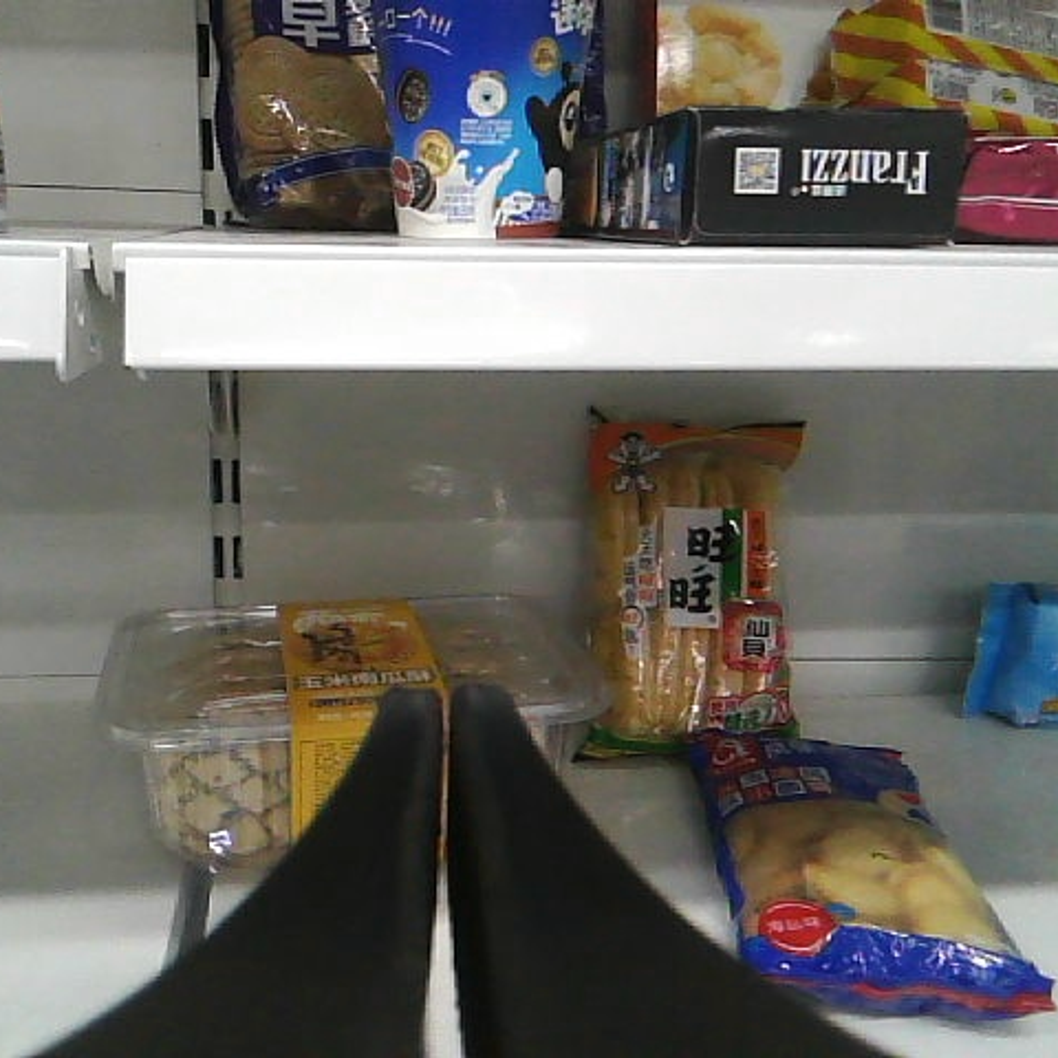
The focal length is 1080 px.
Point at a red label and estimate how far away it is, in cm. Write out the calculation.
Location: (799, 926)
Edges: (759, 926), (836, 926)
Size in the image = 836 − 759 = 77 px
Real size ≈ 2.9 cm
Distance from the camera = focal length × real size ÷ size in the image = 1080 × 2.9 ÷ 77 = 40.7 cm
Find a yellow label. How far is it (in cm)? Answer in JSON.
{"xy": [347, 651], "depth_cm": 54.4}
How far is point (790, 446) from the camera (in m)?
0.655
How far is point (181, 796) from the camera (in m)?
0.502
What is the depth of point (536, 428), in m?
0.677
